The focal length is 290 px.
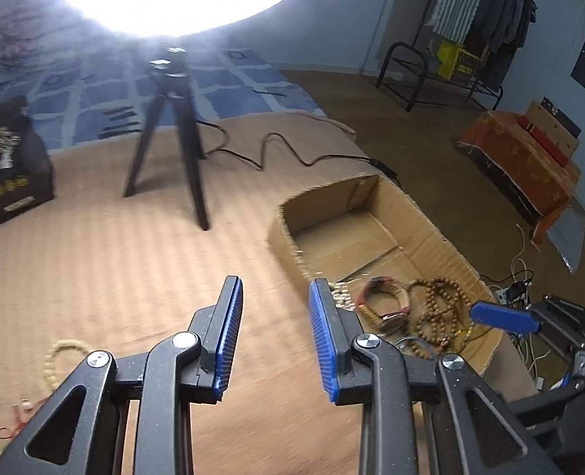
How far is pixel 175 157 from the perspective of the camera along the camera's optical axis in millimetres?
388

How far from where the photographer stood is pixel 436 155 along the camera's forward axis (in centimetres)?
127.9

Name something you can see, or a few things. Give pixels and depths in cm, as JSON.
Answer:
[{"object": "cardboard box", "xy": [365, 187], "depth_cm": 35.8}]

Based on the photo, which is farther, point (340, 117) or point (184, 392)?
point (340, 117)

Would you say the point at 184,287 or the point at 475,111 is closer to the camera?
the point at 184,287

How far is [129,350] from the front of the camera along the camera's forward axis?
0.219 metres

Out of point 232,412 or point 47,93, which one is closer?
point 232,412

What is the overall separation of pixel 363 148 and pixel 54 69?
1.208m

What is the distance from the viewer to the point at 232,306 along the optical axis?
100 mm

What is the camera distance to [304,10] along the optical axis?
1.271 metres

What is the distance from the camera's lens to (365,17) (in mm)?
1444

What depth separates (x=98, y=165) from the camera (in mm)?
341

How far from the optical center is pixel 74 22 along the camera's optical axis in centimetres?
49.7

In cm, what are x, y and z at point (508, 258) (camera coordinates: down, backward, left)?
(10.6, -91.9, -86.8)

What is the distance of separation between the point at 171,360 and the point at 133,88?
67.6 cm

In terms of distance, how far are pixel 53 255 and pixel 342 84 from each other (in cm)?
176.2

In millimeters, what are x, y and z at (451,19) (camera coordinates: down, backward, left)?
(-1321, -1209, -1040)

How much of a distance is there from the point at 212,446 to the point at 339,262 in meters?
0.233
